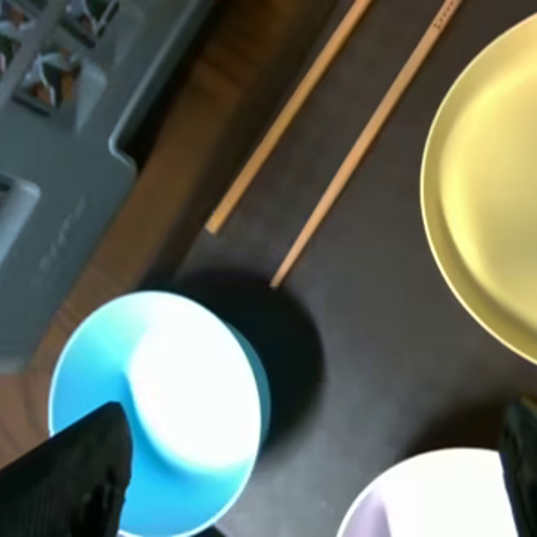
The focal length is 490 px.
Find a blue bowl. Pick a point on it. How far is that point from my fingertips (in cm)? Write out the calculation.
Where the fingertips would meet: pixel (304, 444), depth ≈ 9.5 cm
Blue bowl: pixel (155, 357), depth ≈ 28.4 cm
Forward = object depth - fingertip depth = 28.4 - 9.5 = 18.9 cm
Right of the fingertips ≈ -8.8 cm
Down from the fingertips ≈ 1.9 cm
Straight-line distance = √(forward² + right² + down²) = √(18.9² + (-8.8)² + 1.9²) = 20.9 cm
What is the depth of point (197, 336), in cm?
27.3
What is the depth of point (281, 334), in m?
0.272
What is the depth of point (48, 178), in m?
0.259
